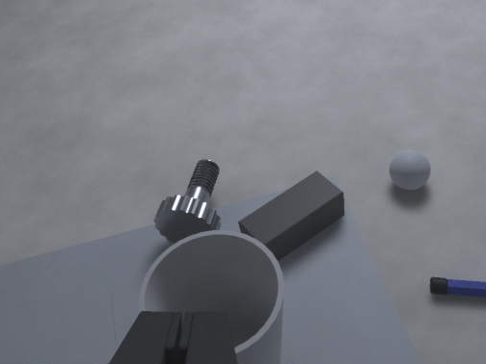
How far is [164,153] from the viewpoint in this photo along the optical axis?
1.646 ft

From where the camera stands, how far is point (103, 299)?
0.404 meters

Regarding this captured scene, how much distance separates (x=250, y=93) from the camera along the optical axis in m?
0.541

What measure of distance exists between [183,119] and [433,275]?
0.882 ft

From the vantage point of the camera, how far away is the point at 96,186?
0.487m

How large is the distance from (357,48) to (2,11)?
19.39 inches

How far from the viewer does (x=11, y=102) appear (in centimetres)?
59.6

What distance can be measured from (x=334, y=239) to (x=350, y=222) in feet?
0.063

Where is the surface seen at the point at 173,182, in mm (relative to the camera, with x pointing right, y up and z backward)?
(-59, 0, -475)

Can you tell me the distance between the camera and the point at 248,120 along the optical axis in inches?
20.21

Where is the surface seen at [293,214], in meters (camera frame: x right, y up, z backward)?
(0.036, -0.023, -0.395)

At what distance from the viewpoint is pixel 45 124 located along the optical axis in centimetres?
56.0

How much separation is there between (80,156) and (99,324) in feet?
0.609

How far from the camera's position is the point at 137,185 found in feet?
1.574

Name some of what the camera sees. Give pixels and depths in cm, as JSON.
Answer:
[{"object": "block", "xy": [295, 215], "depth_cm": 39.4}, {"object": "cup", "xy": [224, 286], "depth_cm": 34.3}, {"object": "pencil", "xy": [480, 289], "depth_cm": 35.6}, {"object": "ball", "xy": [410, 170], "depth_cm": 40.9}, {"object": "bolt", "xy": [192, 208], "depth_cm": 38.9}]
